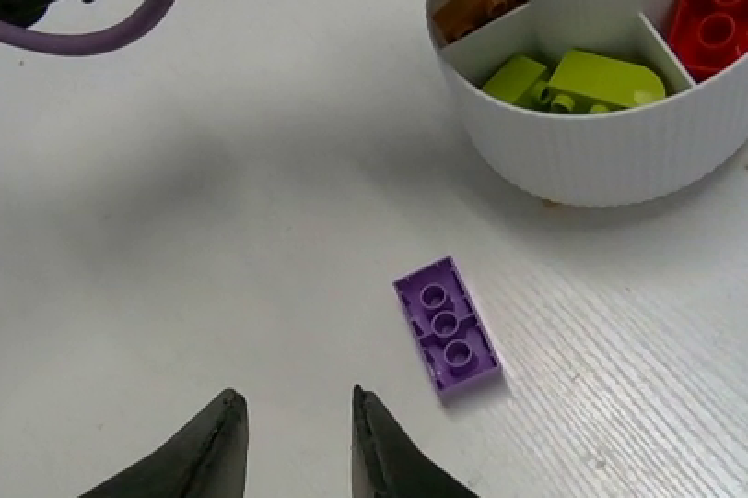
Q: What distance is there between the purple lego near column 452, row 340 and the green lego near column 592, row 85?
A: Just about 12.6 cm.
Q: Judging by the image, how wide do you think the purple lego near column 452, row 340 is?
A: Just about 3.1 cm.
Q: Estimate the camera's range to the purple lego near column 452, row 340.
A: I'd estimate 34.3 cm.
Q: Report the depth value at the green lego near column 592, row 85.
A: 29.0 cm, roughly.
